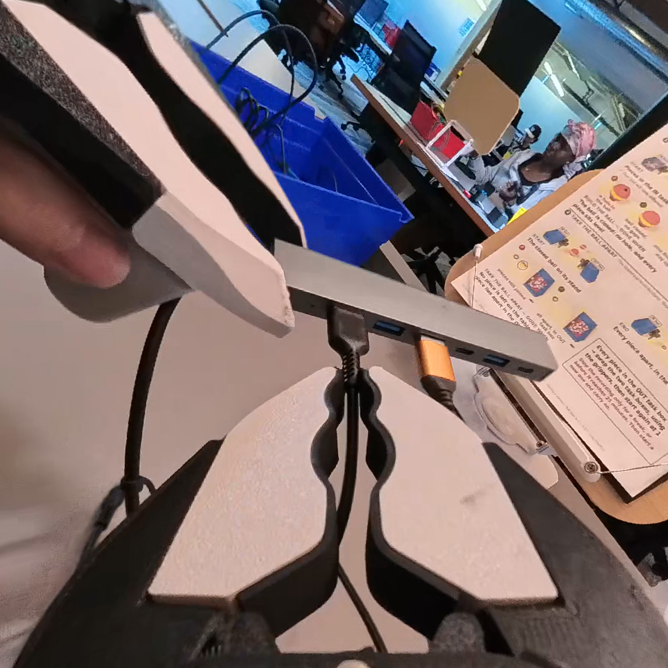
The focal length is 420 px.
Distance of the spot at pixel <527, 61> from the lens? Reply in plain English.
Approximately 173.3 cm.
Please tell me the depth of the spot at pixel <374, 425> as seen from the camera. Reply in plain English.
Its depth is about 9.8 cm.
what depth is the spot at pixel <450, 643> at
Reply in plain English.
The spot at pixel <450, 643> sits about 5.1 cm away.
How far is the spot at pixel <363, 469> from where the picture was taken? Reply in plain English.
I'd say 34.3 cm.
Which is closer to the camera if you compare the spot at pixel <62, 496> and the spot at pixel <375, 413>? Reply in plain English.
I'd say the spot at pixel <375, 413>.
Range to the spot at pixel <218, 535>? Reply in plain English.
I'd estimate 6.9 cm.
